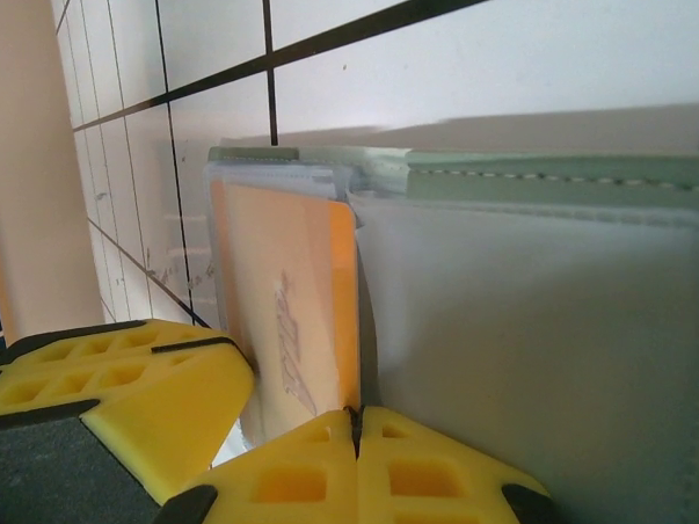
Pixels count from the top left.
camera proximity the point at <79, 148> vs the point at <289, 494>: the point at <289, 494>
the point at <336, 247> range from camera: 87 millimeters
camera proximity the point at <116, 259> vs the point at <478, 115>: the point at <478, 115>
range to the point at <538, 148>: 62 millimeters
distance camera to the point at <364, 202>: 79 millimeters
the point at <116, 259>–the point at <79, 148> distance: 171 millimeters
